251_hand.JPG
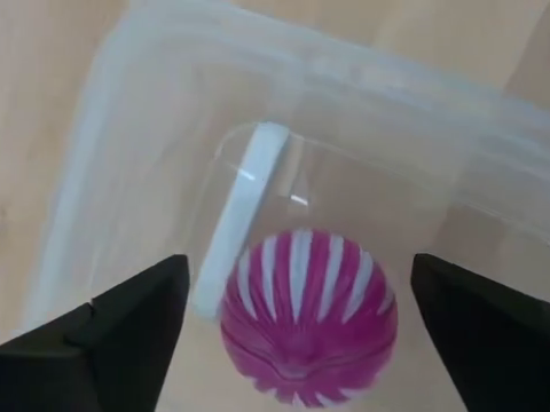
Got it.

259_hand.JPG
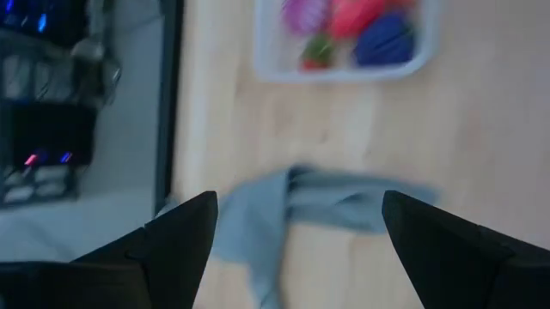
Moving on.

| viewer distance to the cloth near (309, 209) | 31.5 centimetres |
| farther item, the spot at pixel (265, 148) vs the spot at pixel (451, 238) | the spot at pixel (265, 148) |
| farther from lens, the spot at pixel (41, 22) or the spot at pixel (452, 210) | the spot at pixel (41, 22) |
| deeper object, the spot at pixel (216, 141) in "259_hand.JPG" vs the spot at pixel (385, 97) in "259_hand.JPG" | the spot at pixel (216, 141) in "259_hand.JPG" |
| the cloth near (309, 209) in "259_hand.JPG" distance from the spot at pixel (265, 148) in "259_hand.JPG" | 9.8 centimetres |
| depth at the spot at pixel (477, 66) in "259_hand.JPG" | 24.4 centimetres |
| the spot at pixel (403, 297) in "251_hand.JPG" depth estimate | 13.6 centimetres |
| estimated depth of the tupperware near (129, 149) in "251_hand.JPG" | 14.9 centimetres |
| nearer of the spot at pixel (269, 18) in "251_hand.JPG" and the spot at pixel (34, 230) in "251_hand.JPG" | the spot at pixel (269, 18) in "251_hand.JPG" |
